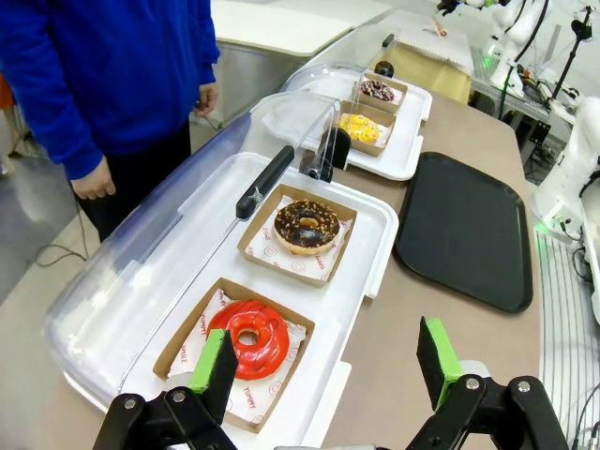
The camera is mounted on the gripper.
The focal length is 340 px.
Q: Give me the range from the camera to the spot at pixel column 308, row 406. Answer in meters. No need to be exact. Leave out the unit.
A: 0.34
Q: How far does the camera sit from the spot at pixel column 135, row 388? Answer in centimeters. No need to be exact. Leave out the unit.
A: 33
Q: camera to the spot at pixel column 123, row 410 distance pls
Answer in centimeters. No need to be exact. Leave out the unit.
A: 8
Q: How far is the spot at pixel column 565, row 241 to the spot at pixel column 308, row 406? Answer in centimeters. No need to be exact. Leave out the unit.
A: 91
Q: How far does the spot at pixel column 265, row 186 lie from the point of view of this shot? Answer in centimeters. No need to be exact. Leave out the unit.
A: 27
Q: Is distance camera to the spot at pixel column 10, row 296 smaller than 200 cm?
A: Yes.
